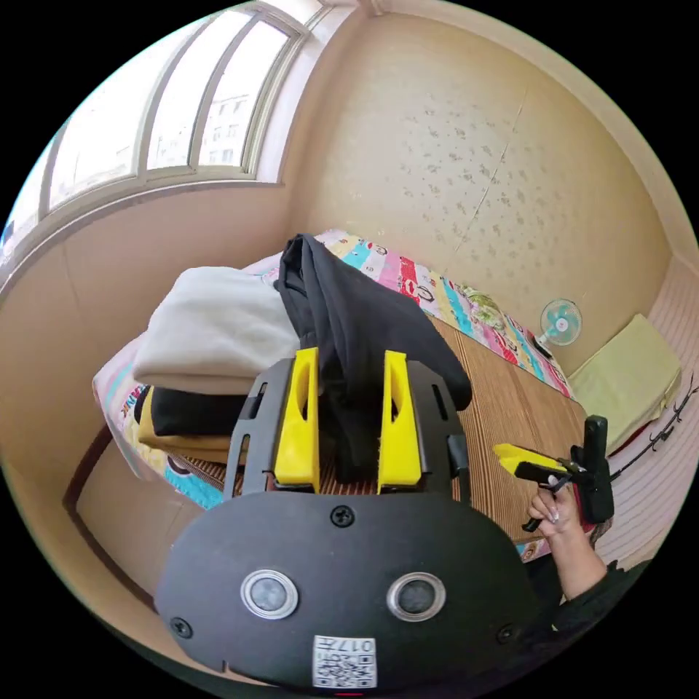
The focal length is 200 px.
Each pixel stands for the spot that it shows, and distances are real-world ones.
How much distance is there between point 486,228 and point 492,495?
152.6 cm

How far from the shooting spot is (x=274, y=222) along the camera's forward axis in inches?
48.04

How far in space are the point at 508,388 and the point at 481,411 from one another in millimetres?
277

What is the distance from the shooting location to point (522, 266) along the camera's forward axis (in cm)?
111.8

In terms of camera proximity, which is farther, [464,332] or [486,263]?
[486,263]

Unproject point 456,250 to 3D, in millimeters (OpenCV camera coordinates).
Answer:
(741, -759, 1236)

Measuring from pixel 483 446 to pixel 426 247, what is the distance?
1.324 meters

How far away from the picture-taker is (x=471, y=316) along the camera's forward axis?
105.3cm

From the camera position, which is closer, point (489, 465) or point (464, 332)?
point (489, 465)

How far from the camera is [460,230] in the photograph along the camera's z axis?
114.7 centimetres

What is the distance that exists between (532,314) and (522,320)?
0.106 m

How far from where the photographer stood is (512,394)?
697 mm

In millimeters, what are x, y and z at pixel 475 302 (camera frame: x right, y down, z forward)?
(801, -354, 1170)

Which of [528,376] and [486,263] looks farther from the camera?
[486,263]

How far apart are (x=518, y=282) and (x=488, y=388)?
114.4 cm

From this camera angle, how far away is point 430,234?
1.229m

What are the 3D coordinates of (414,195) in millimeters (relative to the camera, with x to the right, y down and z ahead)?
(419, -1092, 1098)

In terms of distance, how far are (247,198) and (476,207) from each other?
1442mm

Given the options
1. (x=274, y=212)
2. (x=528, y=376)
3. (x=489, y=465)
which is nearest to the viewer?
(x=489, y=465)

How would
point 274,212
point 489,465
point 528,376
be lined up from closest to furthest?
point 489,465 < point 528,376 < point 274,212

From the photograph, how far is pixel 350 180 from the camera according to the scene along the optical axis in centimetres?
113.3

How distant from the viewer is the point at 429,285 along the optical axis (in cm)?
114.4

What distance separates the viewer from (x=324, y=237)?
1.196 m
